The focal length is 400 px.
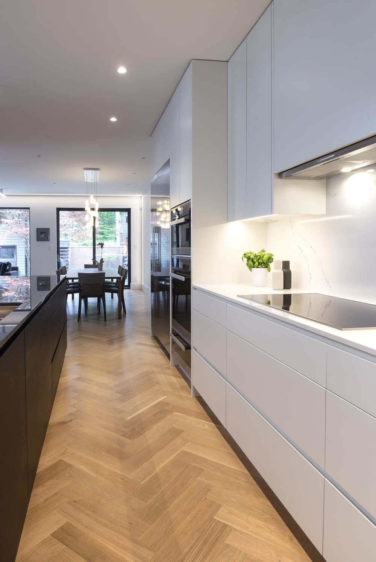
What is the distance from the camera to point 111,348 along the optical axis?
460 cm

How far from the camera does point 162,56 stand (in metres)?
2.90

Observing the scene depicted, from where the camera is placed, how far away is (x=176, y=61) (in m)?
2.98

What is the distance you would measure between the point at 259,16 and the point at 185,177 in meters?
1.19

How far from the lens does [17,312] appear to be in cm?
176

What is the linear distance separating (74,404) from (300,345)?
208 centimetres

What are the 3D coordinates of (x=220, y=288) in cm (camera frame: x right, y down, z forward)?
(22, 5, 271)

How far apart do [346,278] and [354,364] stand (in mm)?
1068

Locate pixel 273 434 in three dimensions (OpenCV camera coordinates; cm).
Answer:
(37, 65, 169)

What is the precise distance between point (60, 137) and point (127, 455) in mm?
4236

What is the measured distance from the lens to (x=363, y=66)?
1.47m

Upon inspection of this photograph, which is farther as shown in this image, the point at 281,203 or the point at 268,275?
the point at 268,275

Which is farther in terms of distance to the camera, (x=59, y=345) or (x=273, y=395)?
(x=59, y=345)

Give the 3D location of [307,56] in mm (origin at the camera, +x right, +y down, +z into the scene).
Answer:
(555, -1040, 1834)

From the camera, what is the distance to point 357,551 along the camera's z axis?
1130 mm

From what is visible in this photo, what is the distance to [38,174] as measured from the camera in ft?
25.5

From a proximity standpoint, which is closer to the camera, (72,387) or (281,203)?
(281,203)

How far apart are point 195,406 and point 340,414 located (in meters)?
1.84

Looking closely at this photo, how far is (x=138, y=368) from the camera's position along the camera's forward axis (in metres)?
3.85

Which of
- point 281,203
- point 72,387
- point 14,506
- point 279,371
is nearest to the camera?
point 14,506

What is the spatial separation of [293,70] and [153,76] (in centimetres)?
165

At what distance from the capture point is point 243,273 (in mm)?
3082

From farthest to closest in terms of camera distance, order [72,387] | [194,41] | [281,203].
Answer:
[72,387] → [194,41] → [281,203]
